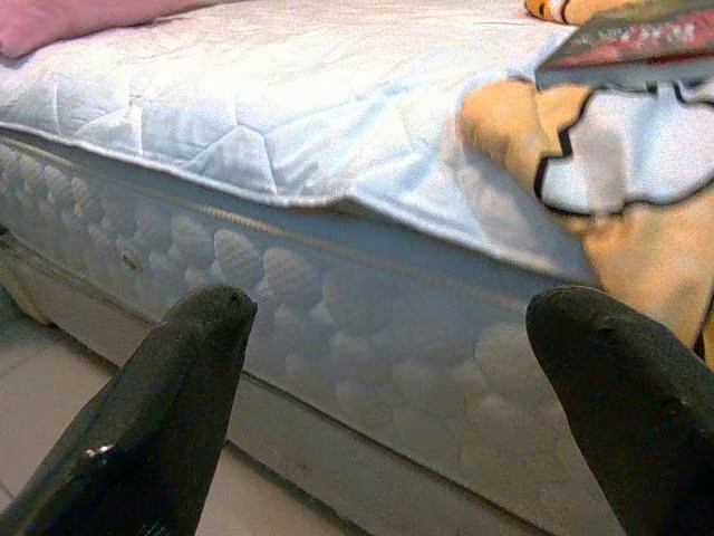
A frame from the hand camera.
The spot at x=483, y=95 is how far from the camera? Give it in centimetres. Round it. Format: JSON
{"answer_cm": 30}

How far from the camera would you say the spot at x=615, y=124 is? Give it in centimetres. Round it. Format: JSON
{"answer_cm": 24}

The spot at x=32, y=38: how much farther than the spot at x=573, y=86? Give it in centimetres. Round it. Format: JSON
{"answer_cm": 39}

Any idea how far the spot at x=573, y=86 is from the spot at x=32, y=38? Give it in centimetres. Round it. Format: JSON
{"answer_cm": 76}

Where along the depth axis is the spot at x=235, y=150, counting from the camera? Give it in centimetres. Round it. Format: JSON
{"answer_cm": 40}

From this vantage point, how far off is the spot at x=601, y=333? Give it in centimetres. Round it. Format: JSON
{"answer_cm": 8}

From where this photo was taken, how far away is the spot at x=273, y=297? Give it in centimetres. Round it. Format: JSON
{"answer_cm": 42}

